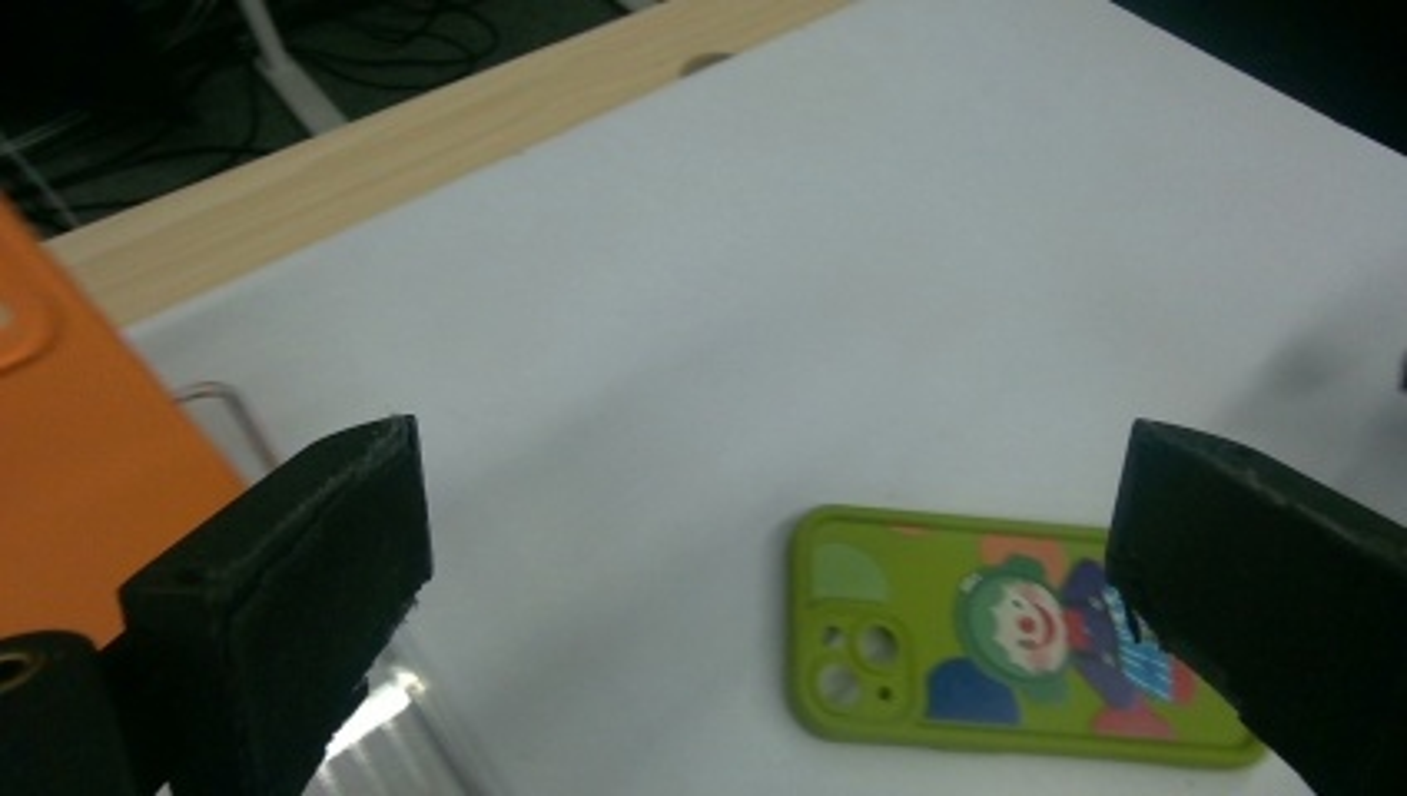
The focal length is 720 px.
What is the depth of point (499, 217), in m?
0.332
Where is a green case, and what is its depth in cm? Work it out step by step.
Location: (970, 645)
Edge pixels: (1019, 752), (1036, 524)
Apparent span = √((1036 − 1019)² + (752 − 524)²) = 229 px
Real span ≈ 7.6 cm
Depth = focal length × real span ÷ apparent span = 720 × 7.6 ÷ 229 = 23.9 cm
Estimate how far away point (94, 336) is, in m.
0.164
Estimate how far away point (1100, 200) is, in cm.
36.4
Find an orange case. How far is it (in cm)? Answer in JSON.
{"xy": [114, 472], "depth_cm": 17.1}
